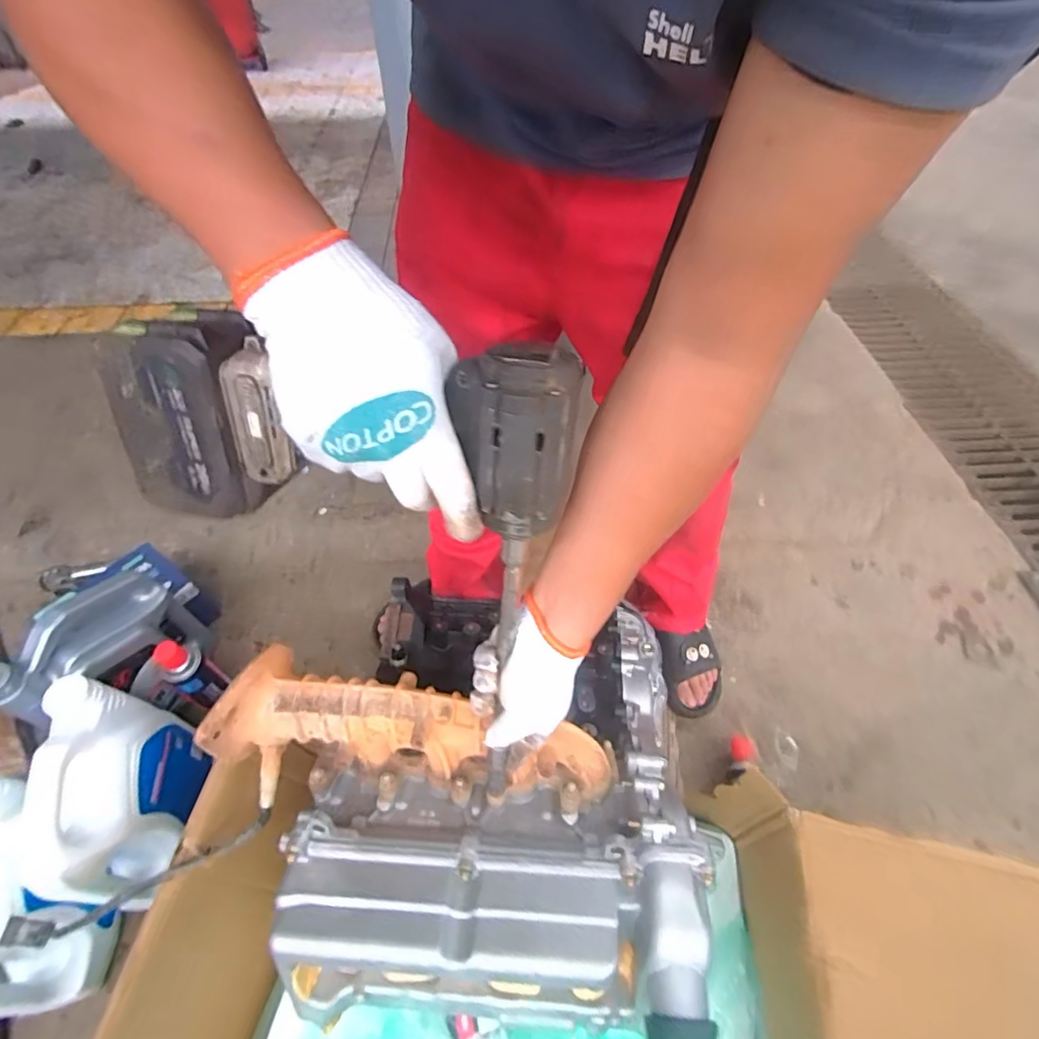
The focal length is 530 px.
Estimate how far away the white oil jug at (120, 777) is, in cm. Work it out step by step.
Opposite edges: (134, 696), (48, 904)
Actual size ≈ 29.0 cm
Apparent size = √((134 - 48)² + (904 - 696)²) = 225 px
Depth = focal length · actual size / apparent size = 530 · 29.0 / 225 = 68.3 cm
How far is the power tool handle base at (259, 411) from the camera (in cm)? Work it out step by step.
Opposite edges: (235, 352), (278, 486)
Actual size ≈ 8.6 cm
Apparent size = √((278 - 235)² + (486 - 352)²) = 141 px
Depth = focal length · actual size / apparent size = 530 · 8.6 / 141 = 32.3 cm
